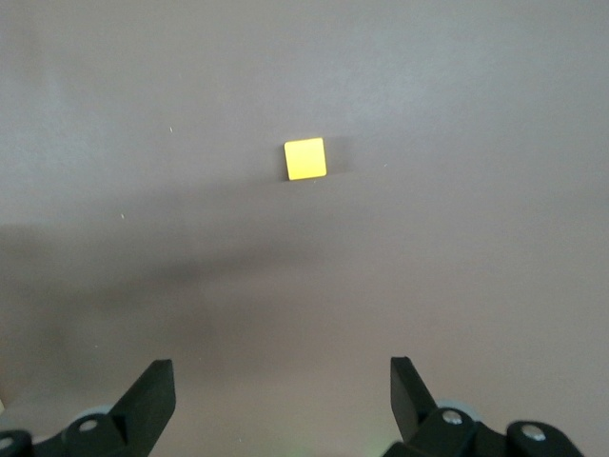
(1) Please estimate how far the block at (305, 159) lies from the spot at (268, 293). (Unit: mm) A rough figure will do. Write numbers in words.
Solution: Two hundred twenty-five millimetres.
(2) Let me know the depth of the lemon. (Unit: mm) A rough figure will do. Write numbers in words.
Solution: Not in the image.
